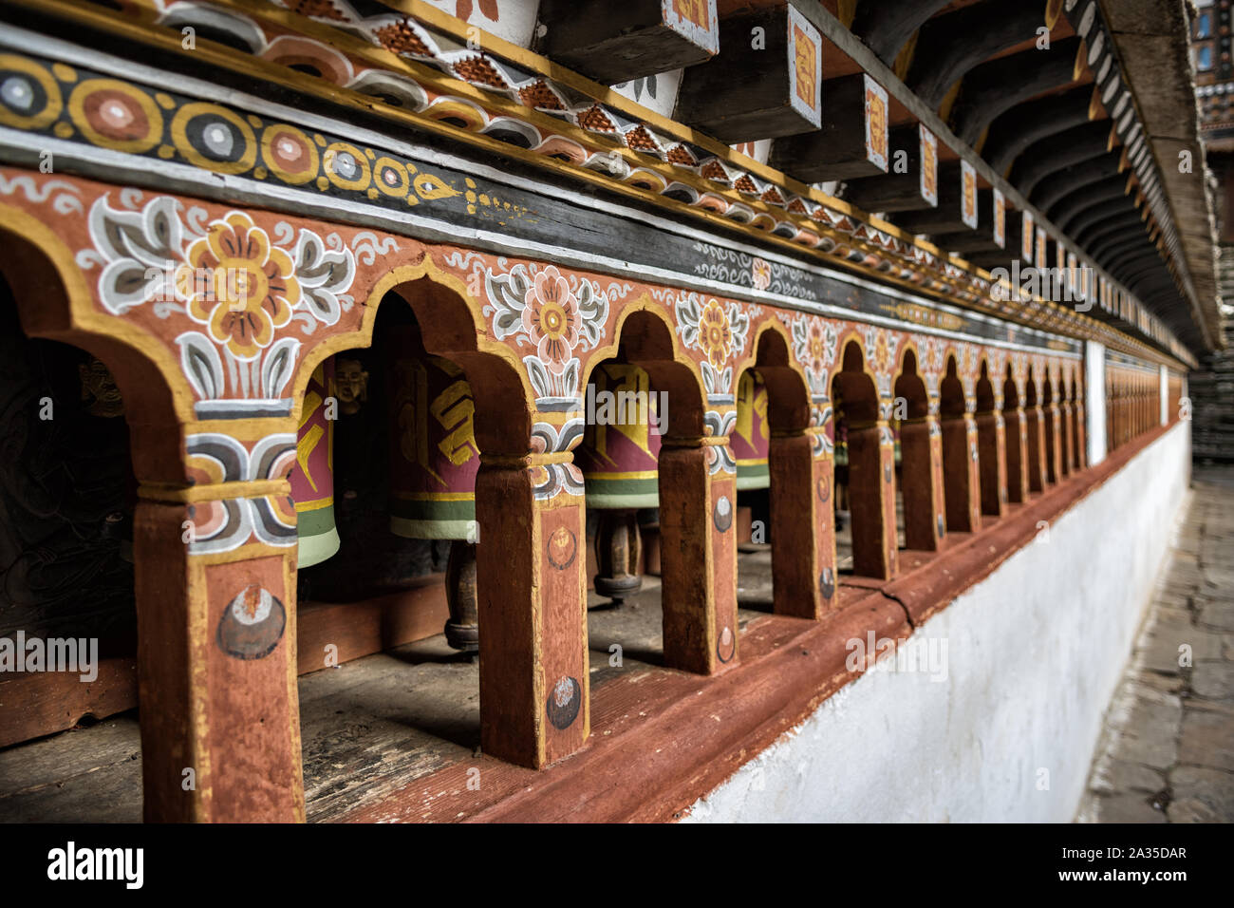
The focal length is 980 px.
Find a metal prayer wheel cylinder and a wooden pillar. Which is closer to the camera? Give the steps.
Metal prayer wheel cylinder: at (435, 469), depth ≈ 139.7 cm
Wooden pillar: at (218, 635), depth ≈ 88.2 cm
Depths: 88.2 < 139.7
Closer: wooden pillar
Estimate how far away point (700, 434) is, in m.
1.475
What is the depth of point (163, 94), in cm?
84.9
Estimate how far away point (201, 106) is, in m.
0.870
